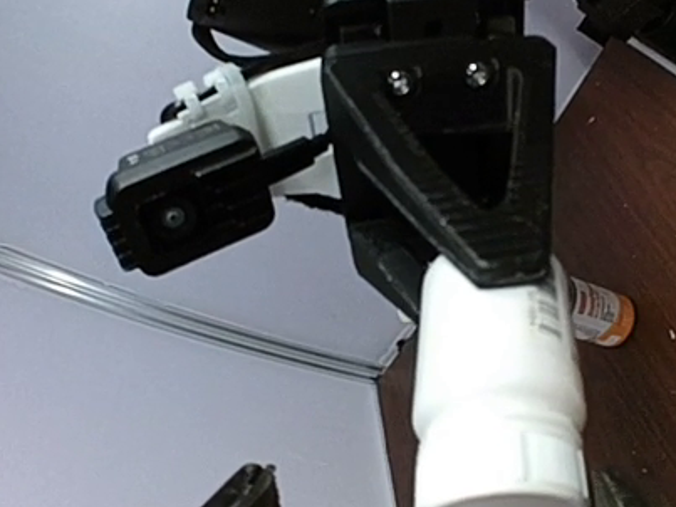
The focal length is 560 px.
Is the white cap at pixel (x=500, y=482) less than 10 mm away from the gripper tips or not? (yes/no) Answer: No.
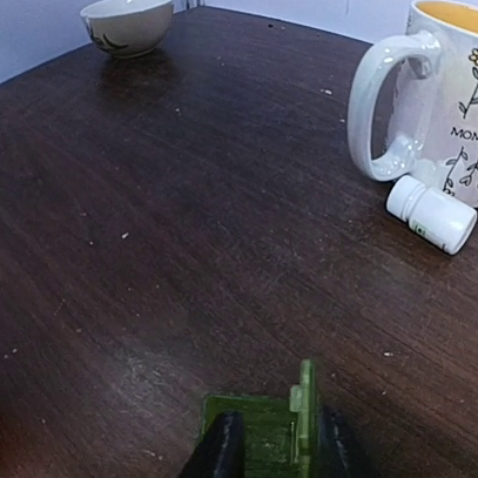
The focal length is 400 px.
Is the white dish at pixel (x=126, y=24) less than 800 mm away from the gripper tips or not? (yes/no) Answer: Yes.
